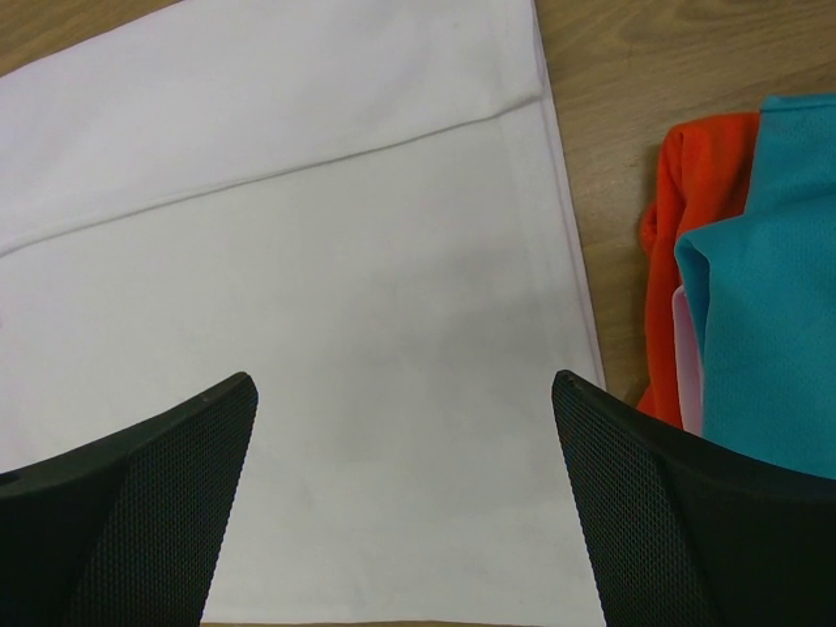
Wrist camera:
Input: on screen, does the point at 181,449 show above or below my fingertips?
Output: below
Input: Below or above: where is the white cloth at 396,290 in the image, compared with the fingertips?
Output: above
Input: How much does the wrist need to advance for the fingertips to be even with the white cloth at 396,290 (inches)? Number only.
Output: 3.7
